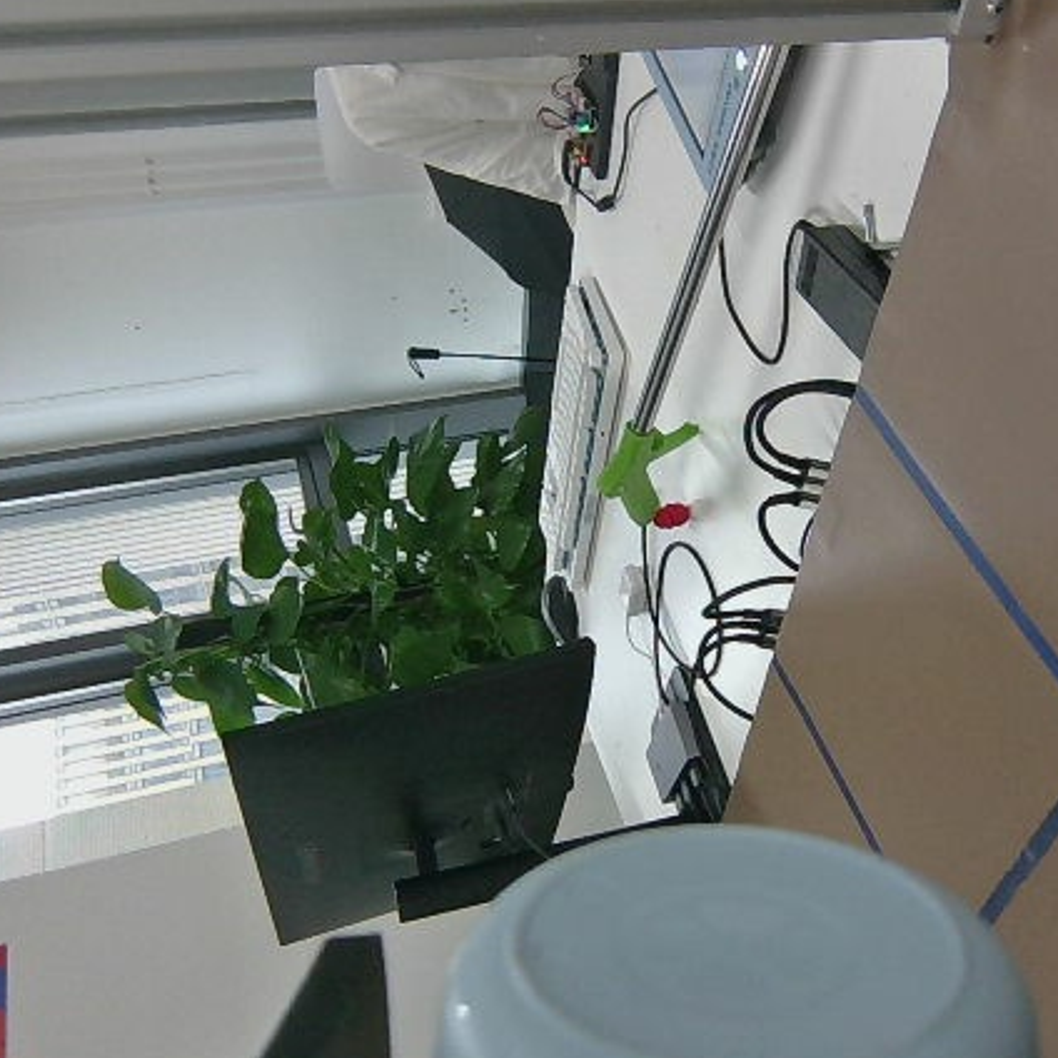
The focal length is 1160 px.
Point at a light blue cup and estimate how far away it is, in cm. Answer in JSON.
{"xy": [679, 979], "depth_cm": 11.2}
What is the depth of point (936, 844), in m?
0.647
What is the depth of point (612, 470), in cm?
102.2
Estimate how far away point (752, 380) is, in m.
0.940
